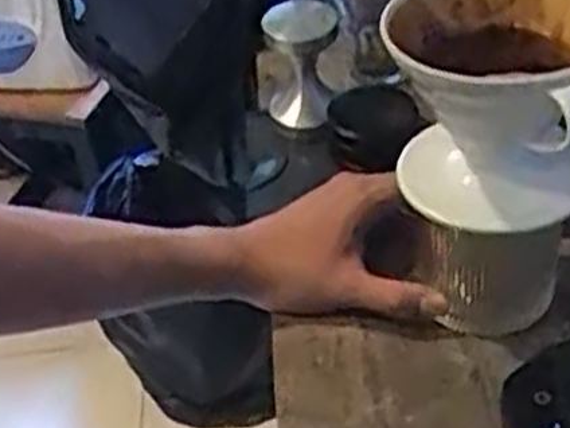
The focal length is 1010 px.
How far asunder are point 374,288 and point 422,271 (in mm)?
33

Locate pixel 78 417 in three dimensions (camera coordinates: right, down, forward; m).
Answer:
(-0.309, 0.305, 1.511)

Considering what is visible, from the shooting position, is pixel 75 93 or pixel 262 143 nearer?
pixel 262 143

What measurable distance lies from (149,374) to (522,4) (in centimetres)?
119.1

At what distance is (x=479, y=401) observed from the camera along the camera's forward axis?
52.6 centimetres

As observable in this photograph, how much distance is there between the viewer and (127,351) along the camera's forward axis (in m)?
1.606

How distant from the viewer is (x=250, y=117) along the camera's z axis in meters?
0.772

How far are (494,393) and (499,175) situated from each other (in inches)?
4.59

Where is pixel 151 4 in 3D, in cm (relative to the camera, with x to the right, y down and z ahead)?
(-11.1, -17.4, 85.6)

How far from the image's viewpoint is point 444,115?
48.5 centimetres

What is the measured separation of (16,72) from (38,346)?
44.0 centimetres

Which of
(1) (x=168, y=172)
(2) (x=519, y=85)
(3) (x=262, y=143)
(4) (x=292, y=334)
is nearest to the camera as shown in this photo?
(2) (x=519, y=85)

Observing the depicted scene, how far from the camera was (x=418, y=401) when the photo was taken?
0.532 m

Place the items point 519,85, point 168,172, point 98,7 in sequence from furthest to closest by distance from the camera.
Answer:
point 168,172 > point 98,7 > point 519,85

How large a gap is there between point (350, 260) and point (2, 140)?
1.235 metres

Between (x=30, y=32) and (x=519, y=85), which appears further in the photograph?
(x=30, y=32)

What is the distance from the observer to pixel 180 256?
557 mm

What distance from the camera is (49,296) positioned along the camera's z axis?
0.529 m

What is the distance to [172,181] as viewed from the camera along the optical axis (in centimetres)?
158.0

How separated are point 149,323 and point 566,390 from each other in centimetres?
102.8

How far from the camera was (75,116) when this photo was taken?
1608mm

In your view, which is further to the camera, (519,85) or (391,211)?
(391,211)

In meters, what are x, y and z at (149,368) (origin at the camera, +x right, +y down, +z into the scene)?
(-0.213, 0.242, 1.585)
